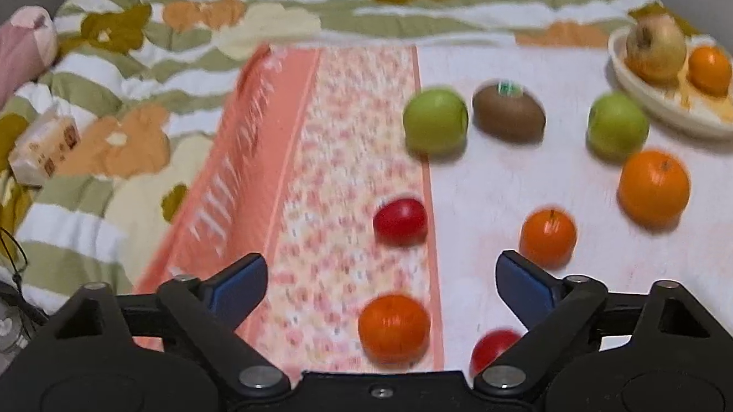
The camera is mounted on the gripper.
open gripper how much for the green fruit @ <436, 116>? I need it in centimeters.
5.1
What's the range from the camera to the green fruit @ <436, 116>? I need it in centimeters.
30.5
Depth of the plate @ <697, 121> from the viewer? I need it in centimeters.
30.1
